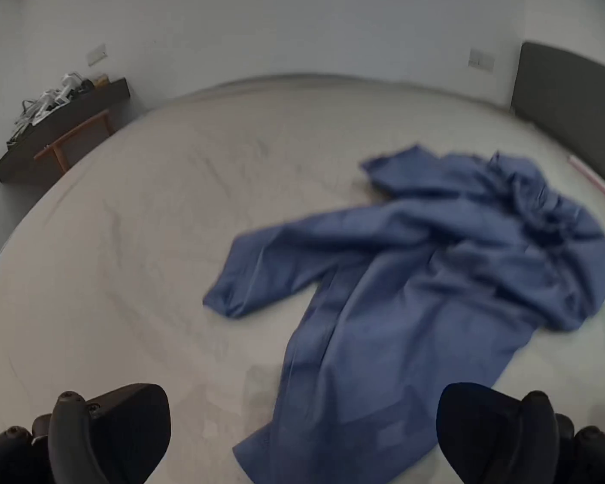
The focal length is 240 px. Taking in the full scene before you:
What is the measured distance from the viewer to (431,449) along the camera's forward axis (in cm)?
9.6

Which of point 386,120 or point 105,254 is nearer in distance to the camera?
point 105,254

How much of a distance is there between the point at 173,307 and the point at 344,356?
138 millimetres

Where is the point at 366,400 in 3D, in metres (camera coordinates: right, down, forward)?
(0.038, 0.093, 0.121)

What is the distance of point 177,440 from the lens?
0.338 ft

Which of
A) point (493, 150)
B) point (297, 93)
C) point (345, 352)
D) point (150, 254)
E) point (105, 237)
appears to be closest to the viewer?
point (345, 352)

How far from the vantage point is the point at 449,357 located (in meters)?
0.134

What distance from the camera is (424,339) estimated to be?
0.144 m

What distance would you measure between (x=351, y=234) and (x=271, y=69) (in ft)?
4.170

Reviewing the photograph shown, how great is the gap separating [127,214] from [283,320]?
10.93 inches

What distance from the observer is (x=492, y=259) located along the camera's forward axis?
0.499ft

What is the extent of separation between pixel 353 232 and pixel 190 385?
0.157 m

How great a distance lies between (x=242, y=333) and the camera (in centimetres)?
15.9

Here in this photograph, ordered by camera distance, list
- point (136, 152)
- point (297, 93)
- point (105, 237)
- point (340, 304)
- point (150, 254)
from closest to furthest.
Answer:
point (340, 304) < point (150, 254) < point (105, 237) < point (136, 152) < point (297, 93)

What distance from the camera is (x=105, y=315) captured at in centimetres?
17.1

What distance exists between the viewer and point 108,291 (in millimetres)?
190

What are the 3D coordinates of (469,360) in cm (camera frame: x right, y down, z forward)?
(11.6, 7.9, 12.9)

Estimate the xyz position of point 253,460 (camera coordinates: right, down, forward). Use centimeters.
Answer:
(-2.7, 11.6, 9.3)

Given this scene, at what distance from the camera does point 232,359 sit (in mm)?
145

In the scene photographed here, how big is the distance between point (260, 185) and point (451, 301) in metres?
0.244

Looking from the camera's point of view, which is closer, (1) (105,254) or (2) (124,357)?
(2) (124,357)

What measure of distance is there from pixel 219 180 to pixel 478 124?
74.3 centimetres
